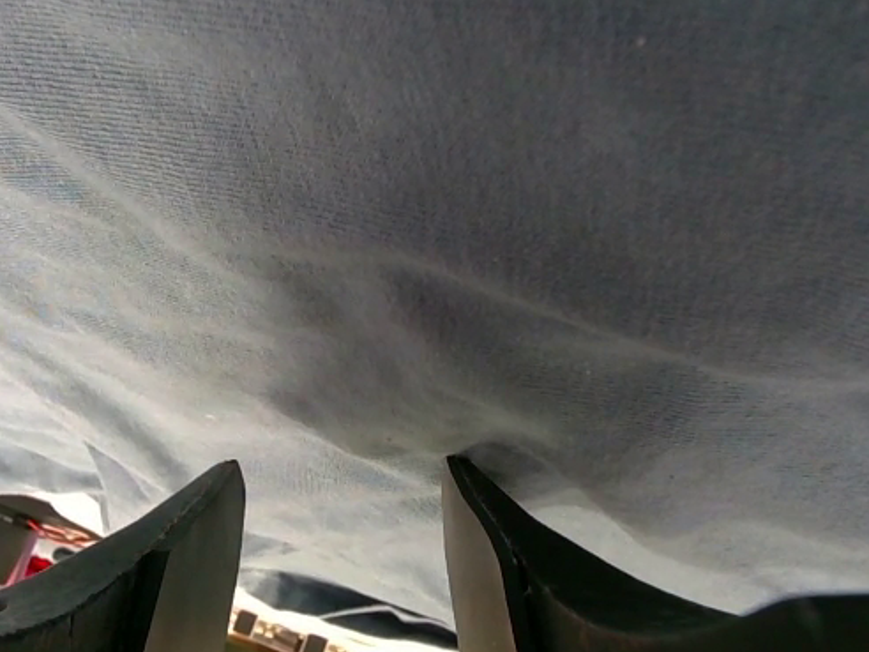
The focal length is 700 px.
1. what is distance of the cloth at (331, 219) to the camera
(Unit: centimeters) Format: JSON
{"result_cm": 7.5}
